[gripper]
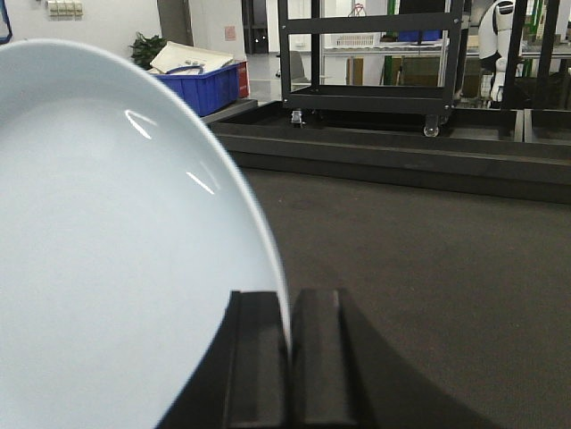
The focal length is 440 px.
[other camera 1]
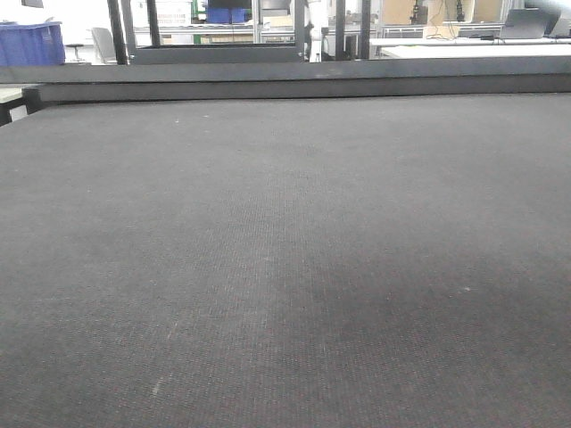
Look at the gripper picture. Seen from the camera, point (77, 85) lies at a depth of 15.8 centimeters.
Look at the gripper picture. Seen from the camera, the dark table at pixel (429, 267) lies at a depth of 67.8 centimeters.
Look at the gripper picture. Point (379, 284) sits 64.4 centimeters from the camera.
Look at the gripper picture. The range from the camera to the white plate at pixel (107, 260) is 16.1 centimeters.
